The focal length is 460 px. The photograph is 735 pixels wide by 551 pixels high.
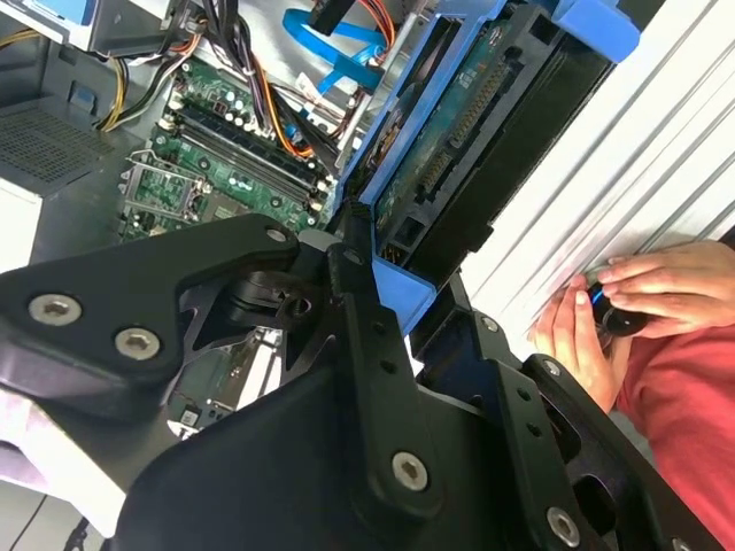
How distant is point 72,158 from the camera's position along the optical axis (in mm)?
350

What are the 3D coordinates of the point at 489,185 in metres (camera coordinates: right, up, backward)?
(0.031, 0.022, -0.114)

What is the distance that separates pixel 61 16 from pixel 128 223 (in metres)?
0.252

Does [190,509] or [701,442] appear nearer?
[190,509]

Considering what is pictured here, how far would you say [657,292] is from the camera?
432mm

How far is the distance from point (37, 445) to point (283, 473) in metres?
0.035

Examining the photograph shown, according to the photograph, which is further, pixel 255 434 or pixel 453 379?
pixel 453 379

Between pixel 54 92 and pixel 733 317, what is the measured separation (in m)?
0.658

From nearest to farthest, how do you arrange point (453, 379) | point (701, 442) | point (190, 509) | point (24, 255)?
point (190, 509) < point (453, 379) < point (24, 255) < point (701, 442)

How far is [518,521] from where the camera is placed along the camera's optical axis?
0.067 m

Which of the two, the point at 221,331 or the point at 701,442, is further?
the point at 701,442

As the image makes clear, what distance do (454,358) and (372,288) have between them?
32mm

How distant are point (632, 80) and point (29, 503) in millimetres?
1740

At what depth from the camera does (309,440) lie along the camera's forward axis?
0.069 metres

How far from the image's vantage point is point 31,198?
300mm

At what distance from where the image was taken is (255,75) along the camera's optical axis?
33.7 cm

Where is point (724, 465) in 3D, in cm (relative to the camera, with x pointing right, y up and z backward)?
(44.8, -24.0, -56.3)

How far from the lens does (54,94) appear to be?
0.410 metres

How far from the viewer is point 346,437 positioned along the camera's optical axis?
69 millimetres

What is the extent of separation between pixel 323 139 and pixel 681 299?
14.16 inches

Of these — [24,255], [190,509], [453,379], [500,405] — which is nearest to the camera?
[190,509]

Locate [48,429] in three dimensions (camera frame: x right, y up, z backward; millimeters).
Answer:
(-43, -21, -62)

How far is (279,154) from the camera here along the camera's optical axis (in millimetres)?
415
